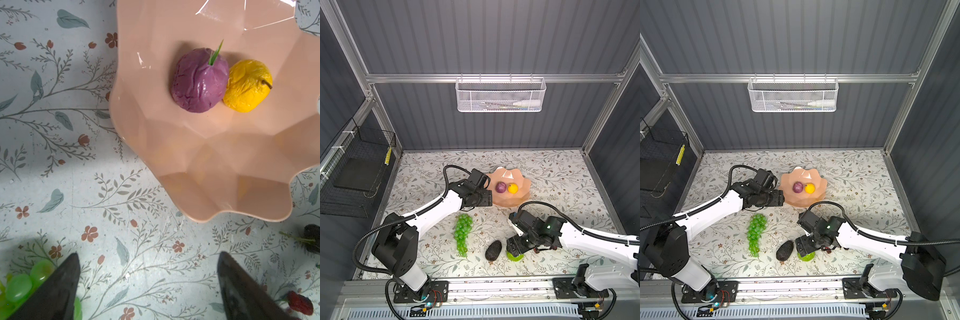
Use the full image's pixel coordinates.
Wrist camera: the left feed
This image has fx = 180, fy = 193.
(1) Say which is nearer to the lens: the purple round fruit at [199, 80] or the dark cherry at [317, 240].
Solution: the purple round fruit
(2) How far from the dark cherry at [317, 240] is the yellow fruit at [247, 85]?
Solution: 0.214 m
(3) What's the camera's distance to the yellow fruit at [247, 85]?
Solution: 0.188 m
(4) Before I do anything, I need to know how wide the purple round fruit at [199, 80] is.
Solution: 0.055 m
